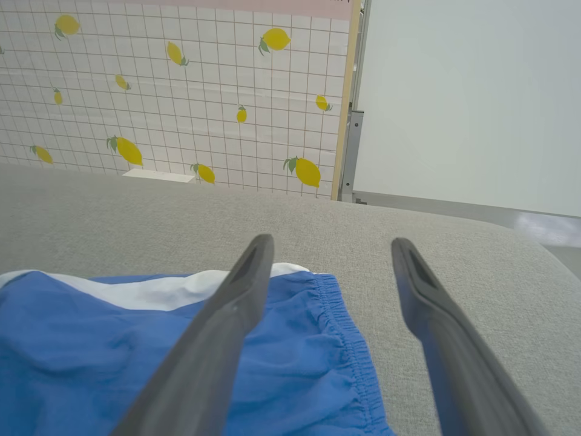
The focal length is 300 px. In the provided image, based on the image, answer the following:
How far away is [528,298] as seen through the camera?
27.1 centimetres

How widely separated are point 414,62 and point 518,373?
896 mm

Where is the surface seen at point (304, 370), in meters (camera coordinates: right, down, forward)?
(0.008, 0.080, 0.158)

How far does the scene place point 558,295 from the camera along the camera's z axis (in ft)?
0.921

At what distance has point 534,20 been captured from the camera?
74.3 centimetres

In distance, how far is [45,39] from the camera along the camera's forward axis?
885mm

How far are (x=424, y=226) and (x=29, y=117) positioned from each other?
49.49 inches

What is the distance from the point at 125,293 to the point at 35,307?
6.8 cm

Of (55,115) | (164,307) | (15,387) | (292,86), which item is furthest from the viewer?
(55,115)

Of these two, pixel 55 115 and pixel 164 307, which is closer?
pixel 164 307

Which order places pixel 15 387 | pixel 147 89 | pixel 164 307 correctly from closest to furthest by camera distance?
pixel 15 387 < pixel 164 307 < pixel 147 89

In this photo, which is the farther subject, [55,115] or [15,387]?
[55,115]

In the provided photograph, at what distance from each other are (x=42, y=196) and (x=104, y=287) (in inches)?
9.37

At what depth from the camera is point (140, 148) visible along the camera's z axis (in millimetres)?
1006

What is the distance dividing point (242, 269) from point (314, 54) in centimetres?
81.5

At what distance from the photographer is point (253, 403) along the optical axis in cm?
14.6

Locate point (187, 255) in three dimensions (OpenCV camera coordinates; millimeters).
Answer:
(-99, 36, 304)

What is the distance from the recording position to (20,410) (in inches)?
5.88

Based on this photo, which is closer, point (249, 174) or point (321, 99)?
point (321, 99)

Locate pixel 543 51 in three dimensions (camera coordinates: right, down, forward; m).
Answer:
(0.727, -0.481, 0.773)

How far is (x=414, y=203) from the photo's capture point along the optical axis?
3.610 ft

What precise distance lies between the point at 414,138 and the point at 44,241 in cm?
97.1

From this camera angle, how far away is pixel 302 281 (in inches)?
8.80
